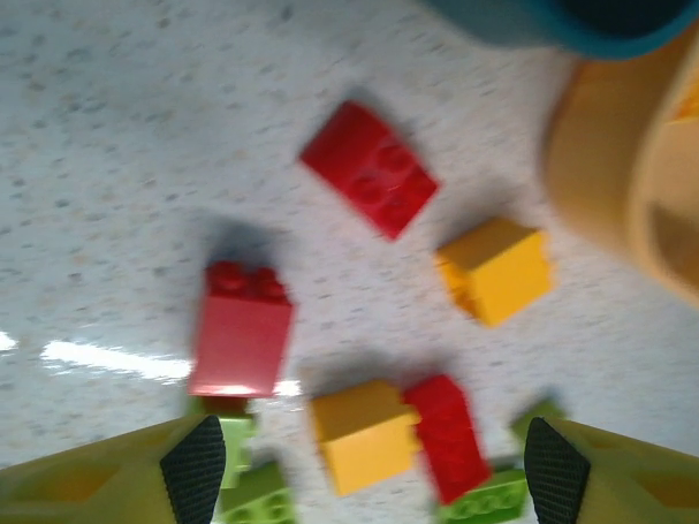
From the viewpoint of someone looking back toward the camera, is the yellow block at (364, 432) left of the lime green lego at (257, 509)?
[a] no
[b] yes
-> b
If columns are counted from the image's left edge, is the yellow block at (364, 432)'s column number minus the lime green lego at (257, 509)'s negative or positive?
[a] positive
[b] negative
-> a
